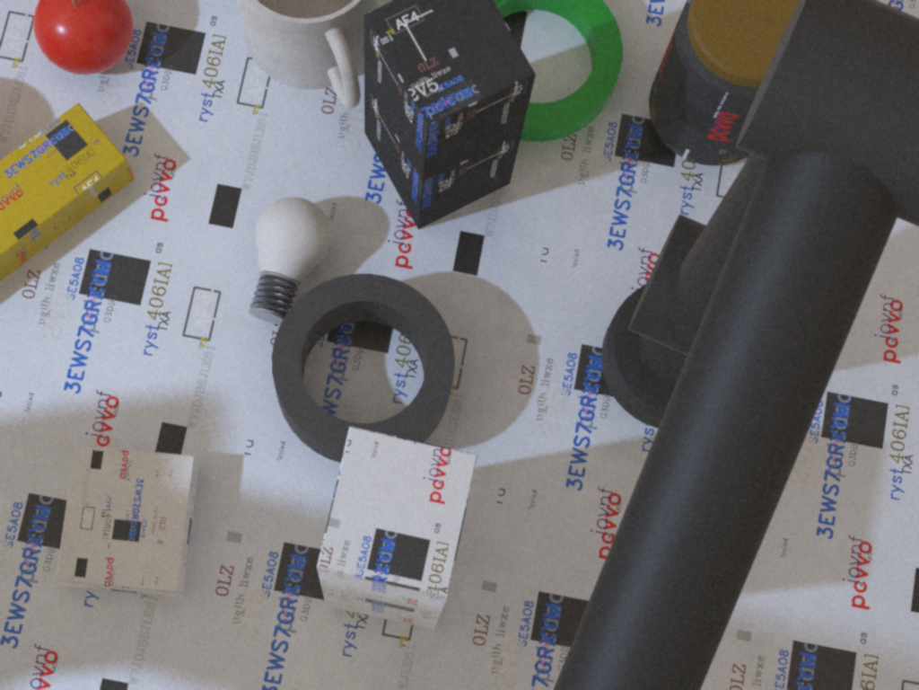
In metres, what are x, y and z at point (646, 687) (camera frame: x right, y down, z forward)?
(0.072, 0.132, 0.676)

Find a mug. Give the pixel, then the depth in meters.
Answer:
(309,42), 1.078 meters

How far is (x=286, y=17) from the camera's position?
1051mm

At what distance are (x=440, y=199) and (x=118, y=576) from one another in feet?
0.988

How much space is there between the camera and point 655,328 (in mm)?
961

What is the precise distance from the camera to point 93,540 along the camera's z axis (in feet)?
3.430

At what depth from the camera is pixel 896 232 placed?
1.148m

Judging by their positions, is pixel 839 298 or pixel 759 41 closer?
pixel 839 298

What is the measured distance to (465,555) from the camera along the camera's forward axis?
42.63 inches

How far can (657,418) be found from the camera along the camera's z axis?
3.544 feet

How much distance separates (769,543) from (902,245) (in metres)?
0.217

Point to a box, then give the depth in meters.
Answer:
(444, 101), 0.957 meters

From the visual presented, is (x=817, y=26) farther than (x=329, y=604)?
No

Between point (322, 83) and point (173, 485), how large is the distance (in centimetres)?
28.2

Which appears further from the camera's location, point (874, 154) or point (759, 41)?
point (759, 41)

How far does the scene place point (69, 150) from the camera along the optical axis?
1.093m

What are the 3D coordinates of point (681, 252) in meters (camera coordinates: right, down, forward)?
(0.120, -0.050, 0.947)

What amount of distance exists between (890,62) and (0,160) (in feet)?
2.084

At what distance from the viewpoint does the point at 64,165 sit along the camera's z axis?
109.1 centimetres
